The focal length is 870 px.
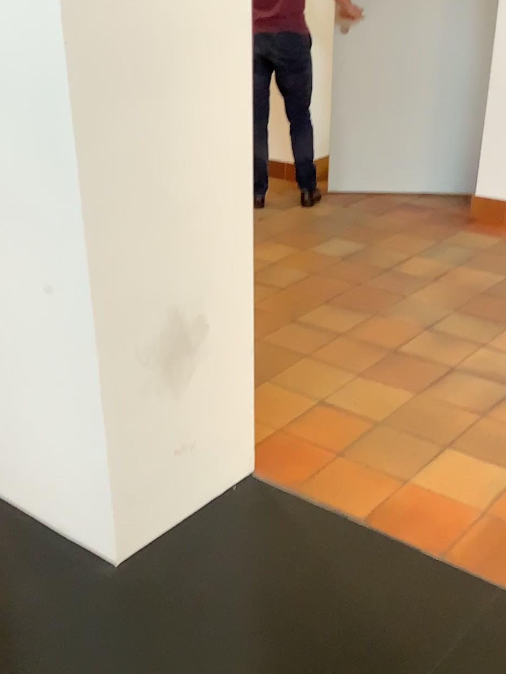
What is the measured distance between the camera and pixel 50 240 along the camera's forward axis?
1.99 metres

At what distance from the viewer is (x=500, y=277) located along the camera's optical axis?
4122 millimetres

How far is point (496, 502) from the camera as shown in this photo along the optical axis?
2.54 metres

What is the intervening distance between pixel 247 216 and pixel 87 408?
68cm

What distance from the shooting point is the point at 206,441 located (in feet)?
8.15

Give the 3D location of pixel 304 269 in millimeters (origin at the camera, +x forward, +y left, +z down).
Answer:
(4210, -246, -323)

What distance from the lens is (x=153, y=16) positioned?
1.90m

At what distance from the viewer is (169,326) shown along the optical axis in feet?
7.27

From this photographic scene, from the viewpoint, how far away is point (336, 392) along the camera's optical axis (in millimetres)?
3122

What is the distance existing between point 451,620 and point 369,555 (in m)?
0.30

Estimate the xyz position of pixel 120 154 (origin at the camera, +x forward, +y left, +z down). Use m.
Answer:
(1.93, 0.29, -0.40)

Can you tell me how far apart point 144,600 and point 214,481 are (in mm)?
491

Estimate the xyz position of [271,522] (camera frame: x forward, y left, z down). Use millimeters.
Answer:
(2457, -53, 532)

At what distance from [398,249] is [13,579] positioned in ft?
9.30

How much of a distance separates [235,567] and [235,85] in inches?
48.6

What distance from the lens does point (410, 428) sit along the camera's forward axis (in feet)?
9.51

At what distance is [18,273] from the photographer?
2.12 m
